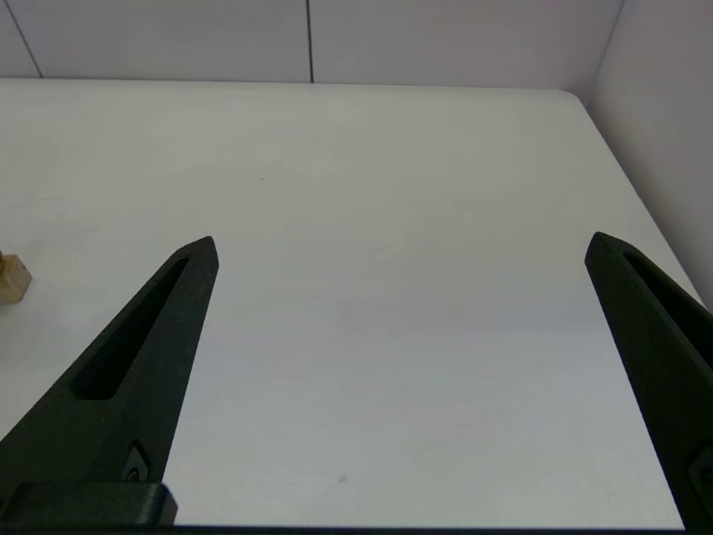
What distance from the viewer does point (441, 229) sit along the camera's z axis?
1.435ft

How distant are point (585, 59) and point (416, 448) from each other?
0.560 metres

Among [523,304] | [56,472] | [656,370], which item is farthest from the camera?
[523,304]

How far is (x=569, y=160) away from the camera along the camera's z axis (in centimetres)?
52.7

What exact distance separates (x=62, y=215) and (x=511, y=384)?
42.4cm

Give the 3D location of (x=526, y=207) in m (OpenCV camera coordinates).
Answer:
(0.164, -0.058, 0.463)

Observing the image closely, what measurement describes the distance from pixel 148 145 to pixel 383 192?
0.917 ft

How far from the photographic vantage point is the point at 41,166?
0.511 metres

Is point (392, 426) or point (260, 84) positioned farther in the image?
point (260, 84)

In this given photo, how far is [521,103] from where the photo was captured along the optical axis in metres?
0.622

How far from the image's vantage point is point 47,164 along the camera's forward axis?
20.30 inches

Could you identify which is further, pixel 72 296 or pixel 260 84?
pixel 260 84

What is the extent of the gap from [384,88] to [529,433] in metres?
0.498

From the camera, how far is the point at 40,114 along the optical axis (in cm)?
59.4

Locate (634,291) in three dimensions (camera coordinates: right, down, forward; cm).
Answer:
(5.9, 0.5, 10.1)

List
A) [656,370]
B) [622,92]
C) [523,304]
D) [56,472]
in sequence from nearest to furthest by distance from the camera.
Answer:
[56,472] → [656,370] → [523,304] → [622,92]

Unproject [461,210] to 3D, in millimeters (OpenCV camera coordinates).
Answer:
(100, -54, 458)

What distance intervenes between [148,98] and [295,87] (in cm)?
19.1

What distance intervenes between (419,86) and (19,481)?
2.170 ft

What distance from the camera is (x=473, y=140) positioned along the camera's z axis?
55.3 centimetres

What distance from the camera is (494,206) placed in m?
0.462

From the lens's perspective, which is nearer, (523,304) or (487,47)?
(523,304)

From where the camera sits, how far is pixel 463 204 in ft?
1.522
